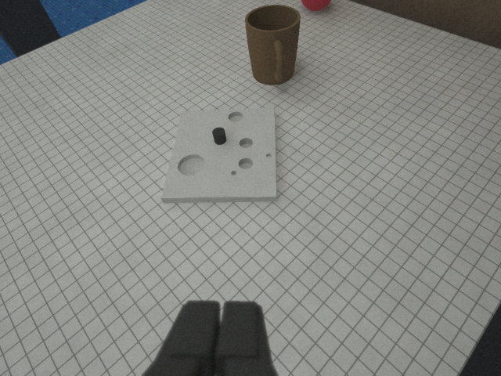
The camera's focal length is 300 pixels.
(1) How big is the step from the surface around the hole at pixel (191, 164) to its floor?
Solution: Roughly 0.3in.
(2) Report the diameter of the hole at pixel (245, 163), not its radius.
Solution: Roughly 0.7in.
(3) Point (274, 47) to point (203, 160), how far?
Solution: Roughly 7.7in.
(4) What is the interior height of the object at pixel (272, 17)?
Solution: Roughly 3.4in.
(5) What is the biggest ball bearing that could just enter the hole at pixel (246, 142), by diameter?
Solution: Roughly 0.7in.
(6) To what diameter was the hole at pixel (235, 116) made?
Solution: Roughly 0.9in.
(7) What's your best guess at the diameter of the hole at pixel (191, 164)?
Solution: Roughly 1.4in.
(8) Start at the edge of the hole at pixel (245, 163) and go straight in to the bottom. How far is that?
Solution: Roughly 0.4in.
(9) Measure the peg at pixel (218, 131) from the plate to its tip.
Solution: Roughly 0.6in.
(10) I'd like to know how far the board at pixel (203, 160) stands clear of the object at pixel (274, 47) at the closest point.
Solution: Roughly 1.7in.
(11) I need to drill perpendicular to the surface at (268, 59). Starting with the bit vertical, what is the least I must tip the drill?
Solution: Roughly 86 degrees.
